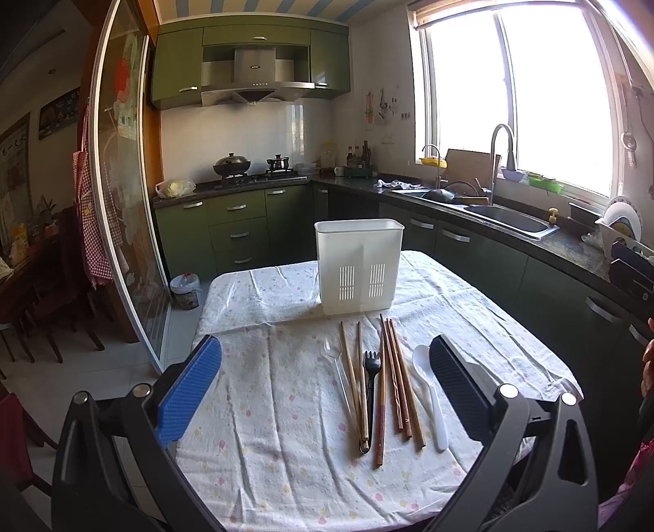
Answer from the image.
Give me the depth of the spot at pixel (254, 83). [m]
Maybe 1.54 m.
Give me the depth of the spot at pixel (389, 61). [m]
Maybe 1.46 m.
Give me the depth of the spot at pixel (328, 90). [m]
Maybe 1.89 m.
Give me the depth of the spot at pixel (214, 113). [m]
Maybe 1.85 m.
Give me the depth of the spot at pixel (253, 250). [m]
Maybe 2.00 m.
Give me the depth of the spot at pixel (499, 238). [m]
Maybe 0.66 m.
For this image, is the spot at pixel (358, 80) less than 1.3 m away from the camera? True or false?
False.
